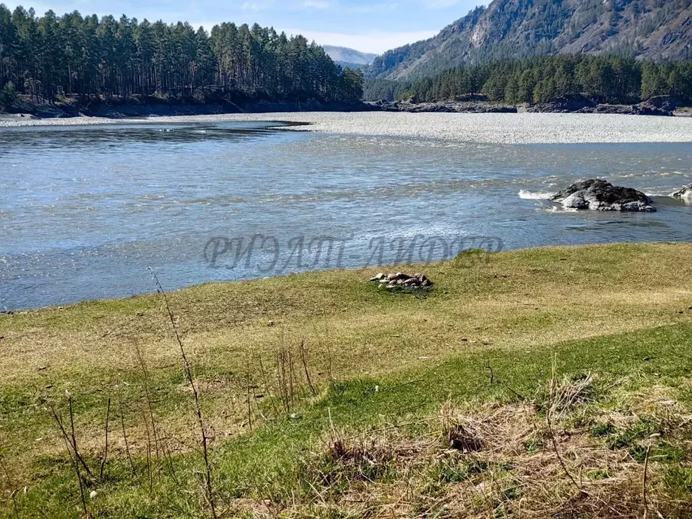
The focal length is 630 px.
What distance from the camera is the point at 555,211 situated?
2978 centimetres

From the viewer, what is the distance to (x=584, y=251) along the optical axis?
20.3 metres

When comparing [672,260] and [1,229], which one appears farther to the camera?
[1,229]

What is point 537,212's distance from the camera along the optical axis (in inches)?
1153

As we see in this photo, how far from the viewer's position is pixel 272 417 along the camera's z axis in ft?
28.3

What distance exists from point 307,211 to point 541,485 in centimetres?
2345

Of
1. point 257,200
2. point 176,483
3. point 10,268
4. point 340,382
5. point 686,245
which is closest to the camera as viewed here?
point 176,483

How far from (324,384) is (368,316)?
4303 millimetres

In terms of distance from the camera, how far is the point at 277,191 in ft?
110

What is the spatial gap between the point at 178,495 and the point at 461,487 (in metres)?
2.77

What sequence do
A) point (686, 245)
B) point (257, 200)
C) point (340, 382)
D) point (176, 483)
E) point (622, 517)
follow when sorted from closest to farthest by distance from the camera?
point (622, 517), point (176, 483), point (340, 382), point (686, 245), point (257, 200)

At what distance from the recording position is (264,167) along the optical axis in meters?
44.2

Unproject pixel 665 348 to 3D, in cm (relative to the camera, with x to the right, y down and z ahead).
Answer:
(516, 143, 1015)

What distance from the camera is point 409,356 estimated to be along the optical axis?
36.7 feet

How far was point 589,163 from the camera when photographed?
157ft

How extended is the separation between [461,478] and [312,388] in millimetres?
3904

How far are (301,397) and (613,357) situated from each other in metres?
4.90

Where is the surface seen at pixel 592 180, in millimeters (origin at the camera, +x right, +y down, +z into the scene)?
(12623, -4034, 32250)

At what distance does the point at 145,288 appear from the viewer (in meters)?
16.7

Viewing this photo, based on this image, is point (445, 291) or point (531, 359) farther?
point (445, 291)

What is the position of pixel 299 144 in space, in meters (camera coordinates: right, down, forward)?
(-4.67, -11.39, 62.56)

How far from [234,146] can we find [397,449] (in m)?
57.6
